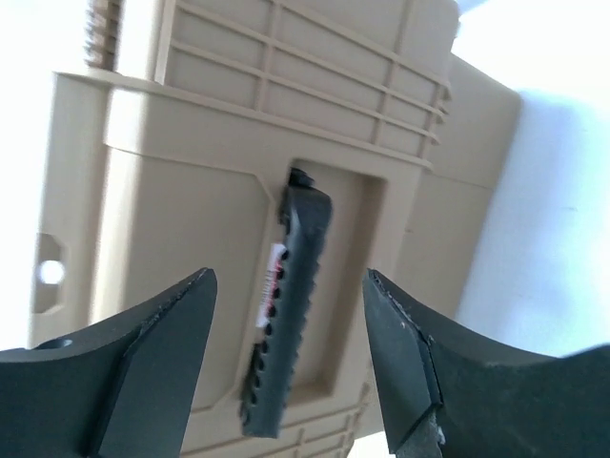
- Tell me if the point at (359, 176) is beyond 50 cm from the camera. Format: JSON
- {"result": false}
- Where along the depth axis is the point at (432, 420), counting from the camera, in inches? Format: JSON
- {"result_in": 2.8}
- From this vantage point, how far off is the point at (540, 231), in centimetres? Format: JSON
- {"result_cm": 37.6}
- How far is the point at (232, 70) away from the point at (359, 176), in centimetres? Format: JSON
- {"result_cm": 11.9}
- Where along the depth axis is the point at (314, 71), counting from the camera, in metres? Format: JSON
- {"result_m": 0.206}
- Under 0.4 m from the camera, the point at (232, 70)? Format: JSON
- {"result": true}
